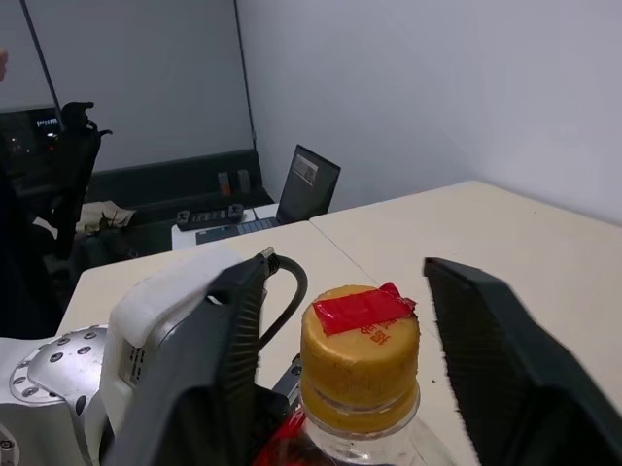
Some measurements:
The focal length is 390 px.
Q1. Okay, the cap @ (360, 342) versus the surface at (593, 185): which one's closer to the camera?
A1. cap @ (360, 342)

